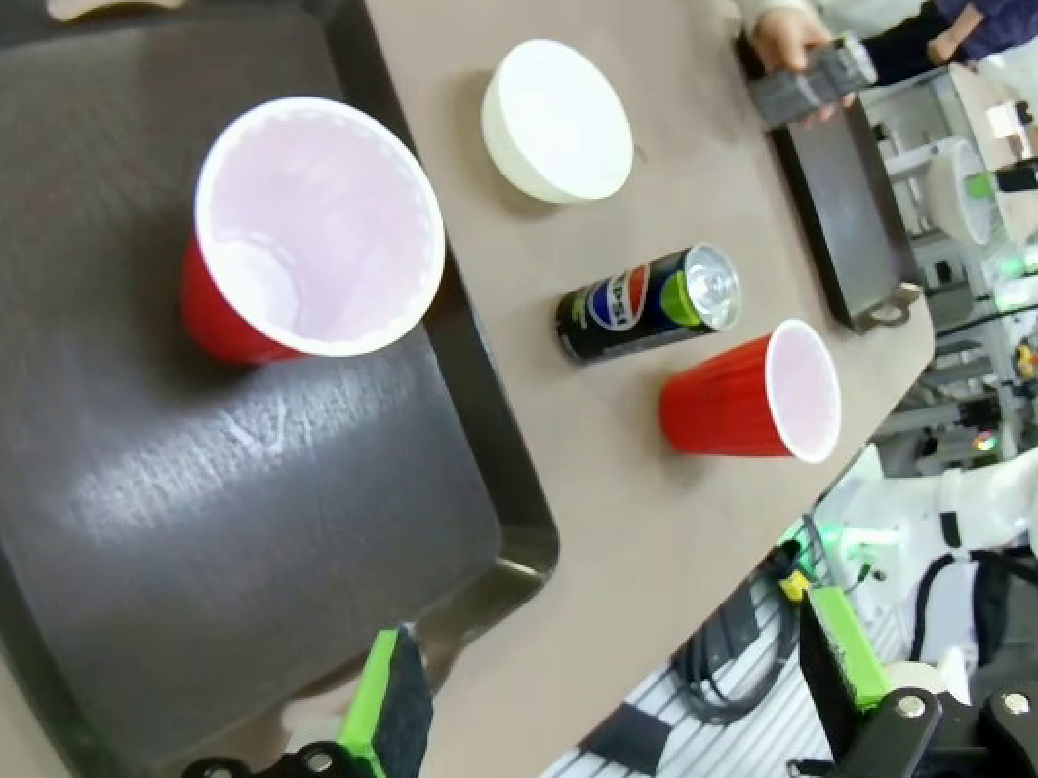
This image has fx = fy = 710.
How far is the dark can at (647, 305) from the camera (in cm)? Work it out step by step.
True span ~ 4.8 cm
Edge pixels: (637, 268), (659, 345)
Span in the image = sqrt((659 - 637)**2 + (345 - 268)**2) = 80 px
Distance = focal length * true span / span in the image = 710 * 4.8 / 80 = 42.6 cm
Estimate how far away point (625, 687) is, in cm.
44.9
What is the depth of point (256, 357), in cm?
29.8
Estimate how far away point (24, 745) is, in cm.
20.8
